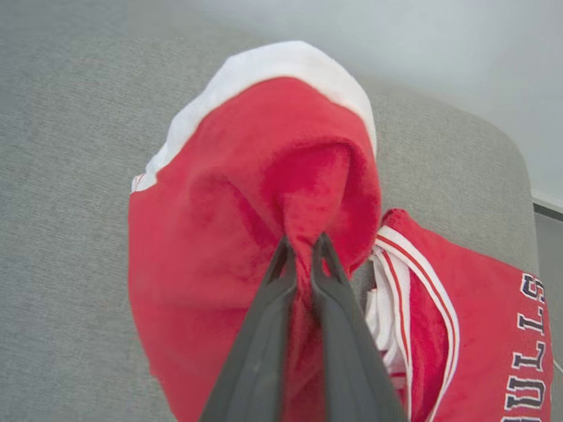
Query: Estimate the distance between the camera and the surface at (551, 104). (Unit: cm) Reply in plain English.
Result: The surface at (551, 104) sits about 42.7 centimetres away.
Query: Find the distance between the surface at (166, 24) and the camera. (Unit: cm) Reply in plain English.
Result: The surface at (166, 24) sits about 30.3 centimetres away.
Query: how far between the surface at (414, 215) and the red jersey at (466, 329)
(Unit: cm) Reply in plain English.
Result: Somewhere around 11.0 centimetres.
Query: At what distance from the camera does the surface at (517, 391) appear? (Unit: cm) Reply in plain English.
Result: Roughly 19.4 centimetres.
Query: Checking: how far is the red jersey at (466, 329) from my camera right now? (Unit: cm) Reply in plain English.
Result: About 19.7 centimetres from the camera.
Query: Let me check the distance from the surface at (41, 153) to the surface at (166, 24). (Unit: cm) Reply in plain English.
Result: Estimated: 17.1 centimetres.
